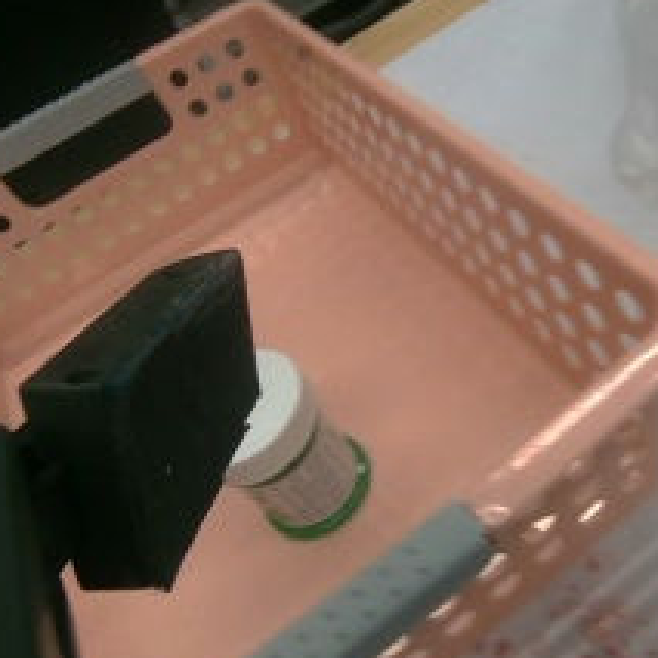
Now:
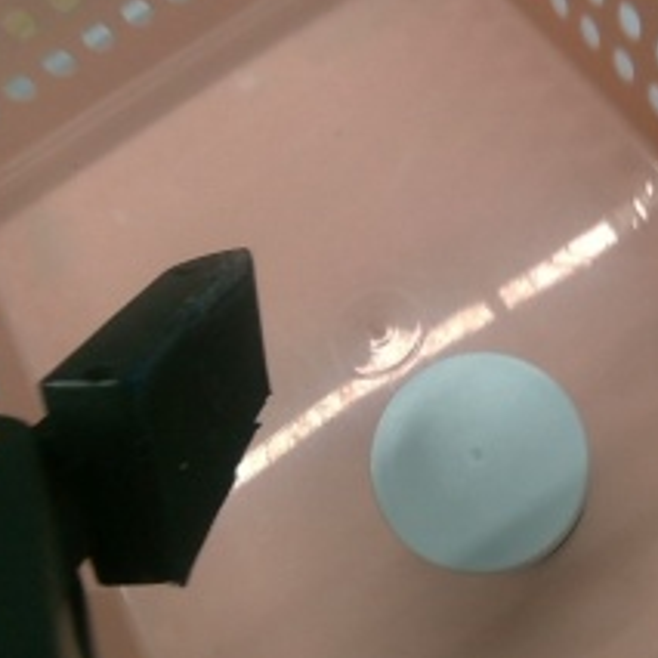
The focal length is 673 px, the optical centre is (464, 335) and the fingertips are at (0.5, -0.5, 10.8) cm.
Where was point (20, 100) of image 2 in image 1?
[49, 282]
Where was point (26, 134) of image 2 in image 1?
[51, 304]
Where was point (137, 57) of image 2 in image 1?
[126, 252]
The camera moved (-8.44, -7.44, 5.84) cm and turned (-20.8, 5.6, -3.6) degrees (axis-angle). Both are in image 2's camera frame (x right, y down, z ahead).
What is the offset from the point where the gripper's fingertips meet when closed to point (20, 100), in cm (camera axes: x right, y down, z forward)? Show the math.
Match in image 1: (49, 282)
Lens distortion: small
With the camera's turn undone = (49, 282) rotated by (20.8, -5.6, 3.6) degrees = (-91, -33)
Shift in y = -33 - 100 = -133 px
Pixels from centre = -33 - 335 = -368 px
Depth = (focal length × move down - pixels from centre × move ahead) / shift = (673 × (-7.44) - (-368) × 5.84) / (-133) = (-5007.12 - (-2149.12)) / (-133) = -2858 / (-133) = 21.5 cm
Right of the camera ≈ -14.4 cm
Down from the camera ≈ -7.6 cm
Offset = (right, down, depth) - fingertips = (-14.4, -7.6, 21.5) - (0.5, -0.5, 10.8) = (-14.9, -7.1, 10.7) cm
Is that point where the fingertips would close? no
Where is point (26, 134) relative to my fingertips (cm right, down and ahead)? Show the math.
Match in image 1: (51, 304)
Lens distortion: small
With the camera's turn undone = (51, 304) rotated by (20.8, -5.6, 3.6) degrees = (-83, -4)
Shift in y = -4 - 134 = -138 px
Pixels from centre = -4 - 335 = -339 px
Depth = (focal length × move down - pixels from centre × move ahead) / shift = (673 × (-7.44) - (-339) × 5.84) / (-138) = (-5007.12 - (-1979.76)) / (-138) = -3027.36 / (-138) = 21.9 cm
Right of the camera ≈ -14.4 cm
Down from the camera ≈ -6.7 cm
Offset = (right, down, depth) - fingertips = (-14.4, -6.7, 21.9) - (0.5, -0.5, 10.8) = (-14.9, -6.2, 11.1) cm
Is that point where the fingertips would close? no
